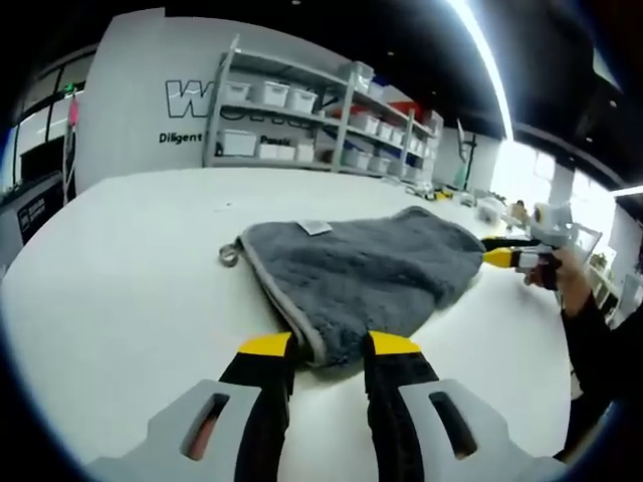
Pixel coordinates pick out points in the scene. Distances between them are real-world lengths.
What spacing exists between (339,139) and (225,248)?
8.347 ft

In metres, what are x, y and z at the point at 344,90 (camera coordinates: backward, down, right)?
(-2.351, -2.012, 0.258)

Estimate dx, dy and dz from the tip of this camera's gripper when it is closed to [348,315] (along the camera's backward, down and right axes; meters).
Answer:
(-0.008, -0.001, 0.018)

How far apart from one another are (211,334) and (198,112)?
103.13 inches

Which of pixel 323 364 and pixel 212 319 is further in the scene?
pixel 212 319

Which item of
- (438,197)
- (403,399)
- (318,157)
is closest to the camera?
(403,399)

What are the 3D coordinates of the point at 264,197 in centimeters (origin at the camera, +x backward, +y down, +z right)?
(-46.0, -9.7, -13.5)

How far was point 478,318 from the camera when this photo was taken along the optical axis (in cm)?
17.9

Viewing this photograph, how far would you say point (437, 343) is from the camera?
146mm

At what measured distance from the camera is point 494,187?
13.180 feet

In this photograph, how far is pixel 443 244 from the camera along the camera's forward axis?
27.7 cm

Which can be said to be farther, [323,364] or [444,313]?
[444,313]

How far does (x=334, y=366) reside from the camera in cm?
11.4

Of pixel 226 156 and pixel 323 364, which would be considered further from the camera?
pixel 226 156

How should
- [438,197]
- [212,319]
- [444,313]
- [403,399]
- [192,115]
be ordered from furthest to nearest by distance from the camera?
[192,115] → [438,197] → [444,313] → [212,319] → [403,399]

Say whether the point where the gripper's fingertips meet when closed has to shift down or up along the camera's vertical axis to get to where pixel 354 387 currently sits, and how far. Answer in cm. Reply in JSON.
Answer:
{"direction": "down", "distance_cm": 4.0}

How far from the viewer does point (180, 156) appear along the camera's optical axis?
1873 mm

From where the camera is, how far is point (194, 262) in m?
0.191

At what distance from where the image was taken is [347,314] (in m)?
0.133

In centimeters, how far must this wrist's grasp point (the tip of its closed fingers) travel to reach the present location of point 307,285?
3.6

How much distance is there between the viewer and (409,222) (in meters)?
0.326

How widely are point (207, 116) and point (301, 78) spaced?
1234 mm

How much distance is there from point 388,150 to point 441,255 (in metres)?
4.150

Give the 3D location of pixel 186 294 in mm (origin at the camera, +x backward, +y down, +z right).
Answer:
(-148, 46, -117)

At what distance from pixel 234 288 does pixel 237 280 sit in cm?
1.2

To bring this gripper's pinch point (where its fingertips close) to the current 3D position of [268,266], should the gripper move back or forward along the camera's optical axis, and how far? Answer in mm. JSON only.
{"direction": "forward", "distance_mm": 44}

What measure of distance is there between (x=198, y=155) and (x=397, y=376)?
8.729 feet
